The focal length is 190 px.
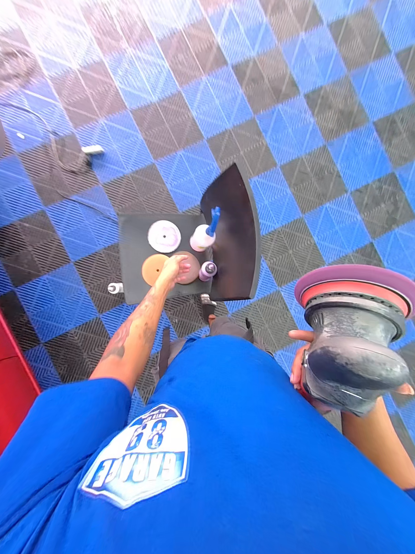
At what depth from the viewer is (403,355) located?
1454mm

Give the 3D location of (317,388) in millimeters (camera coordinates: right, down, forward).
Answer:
(139, 141, 237)

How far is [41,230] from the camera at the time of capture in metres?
1.378

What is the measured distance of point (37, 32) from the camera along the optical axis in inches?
53.05

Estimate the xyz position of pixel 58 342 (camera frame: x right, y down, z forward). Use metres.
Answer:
(-1.060, 0.464, 1.338)

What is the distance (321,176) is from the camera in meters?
1.378

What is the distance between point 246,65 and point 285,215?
1107mm

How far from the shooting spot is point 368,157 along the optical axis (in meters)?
1.376

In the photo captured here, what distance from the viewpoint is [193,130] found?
1376mm

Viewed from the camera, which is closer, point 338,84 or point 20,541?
point 20,541

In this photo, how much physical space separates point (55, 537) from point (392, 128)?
2308 millimetres

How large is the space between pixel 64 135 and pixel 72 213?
545mm

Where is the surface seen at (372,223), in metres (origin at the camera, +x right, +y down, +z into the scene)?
(1.241, -0.402, 1.408)

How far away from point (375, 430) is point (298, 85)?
6.535ft

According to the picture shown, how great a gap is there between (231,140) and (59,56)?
135.1 cm

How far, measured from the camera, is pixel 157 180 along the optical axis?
136.7 centimetres

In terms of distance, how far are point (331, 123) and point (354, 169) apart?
37.4cm

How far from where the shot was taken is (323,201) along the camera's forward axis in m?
1.389

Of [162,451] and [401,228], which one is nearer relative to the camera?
[162,451]

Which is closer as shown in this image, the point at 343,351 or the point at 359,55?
the point at 343,351

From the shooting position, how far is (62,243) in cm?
136.8
